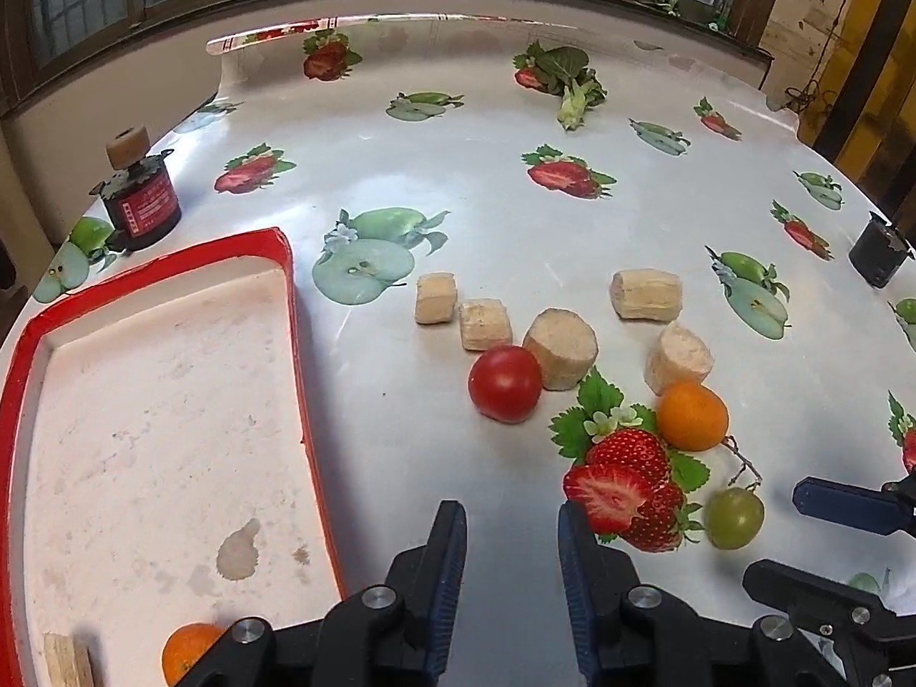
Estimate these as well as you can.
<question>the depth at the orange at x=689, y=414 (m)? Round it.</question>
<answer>About 0.19 meters.</answer>
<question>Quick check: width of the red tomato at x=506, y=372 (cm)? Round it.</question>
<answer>roughly 3 centimeters</answer>
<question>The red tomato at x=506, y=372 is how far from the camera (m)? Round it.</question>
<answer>It's roughly 0.18 meters from the lens.</answer>
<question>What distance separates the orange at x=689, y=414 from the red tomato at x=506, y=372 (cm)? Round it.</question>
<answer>I get 8 centimeters.</answer>
